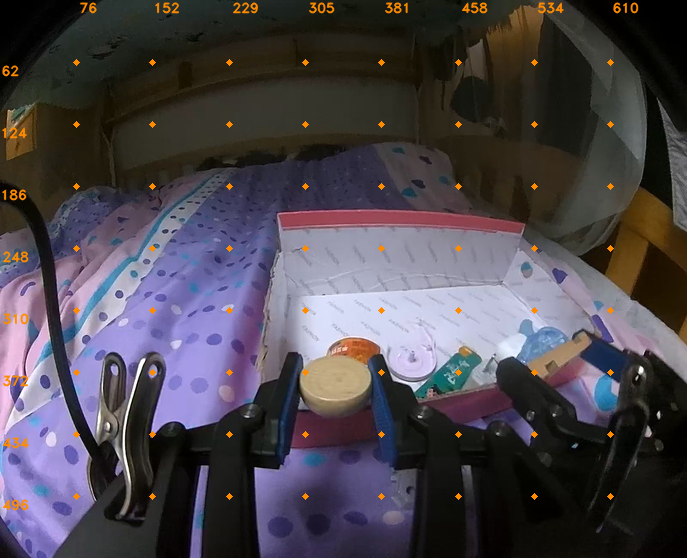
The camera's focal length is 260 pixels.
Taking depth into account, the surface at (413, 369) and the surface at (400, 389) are 0.110m apart.
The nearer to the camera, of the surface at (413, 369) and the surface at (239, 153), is the surface at (413, 369).
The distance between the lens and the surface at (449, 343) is 0.214m.
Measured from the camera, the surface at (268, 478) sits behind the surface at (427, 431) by 0.051m.
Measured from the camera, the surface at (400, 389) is 0.091m away.
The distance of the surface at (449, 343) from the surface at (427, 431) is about 0.164m.
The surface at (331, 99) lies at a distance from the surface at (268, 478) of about 1.457m.
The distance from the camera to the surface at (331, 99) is 1.083m.
